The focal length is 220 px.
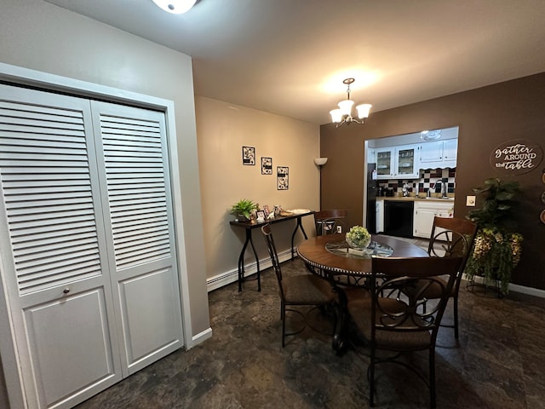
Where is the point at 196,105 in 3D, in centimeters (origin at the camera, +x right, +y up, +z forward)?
(-91, 118, 260)

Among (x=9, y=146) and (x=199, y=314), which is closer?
(x=9, y=146)

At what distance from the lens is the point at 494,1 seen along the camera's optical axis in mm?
1314

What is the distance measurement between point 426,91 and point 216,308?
363 centimetres

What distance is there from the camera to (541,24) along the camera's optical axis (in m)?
1.53

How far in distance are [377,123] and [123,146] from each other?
11.4 ft

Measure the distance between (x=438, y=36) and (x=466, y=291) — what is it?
9.10 feet

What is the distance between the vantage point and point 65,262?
133cm

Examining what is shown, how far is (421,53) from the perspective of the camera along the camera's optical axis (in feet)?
6.06

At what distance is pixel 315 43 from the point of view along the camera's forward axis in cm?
169

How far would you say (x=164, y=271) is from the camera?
1759mm

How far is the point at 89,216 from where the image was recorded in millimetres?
1406

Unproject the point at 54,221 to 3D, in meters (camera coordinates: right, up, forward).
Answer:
(-1.29, -0.10, 1.29)

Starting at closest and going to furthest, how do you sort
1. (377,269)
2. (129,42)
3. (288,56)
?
(377,269) → (129,42) → (288,56)

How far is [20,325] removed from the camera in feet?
3.96

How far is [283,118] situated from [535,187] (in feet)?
10.7

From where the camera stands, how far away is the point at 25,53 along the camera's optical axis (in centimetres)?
117

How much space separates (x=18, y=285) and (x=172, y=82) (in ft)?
5.27

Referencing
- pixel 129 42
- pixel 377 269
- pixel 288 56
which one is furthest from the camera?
pixel 288 56

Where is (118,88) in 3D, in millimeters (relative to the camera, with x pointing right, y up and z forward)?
(-1024, 774, 1458)

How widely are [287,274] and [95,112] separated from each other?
2.83 metres

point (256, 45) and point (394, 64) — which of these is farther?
point (394, 64)
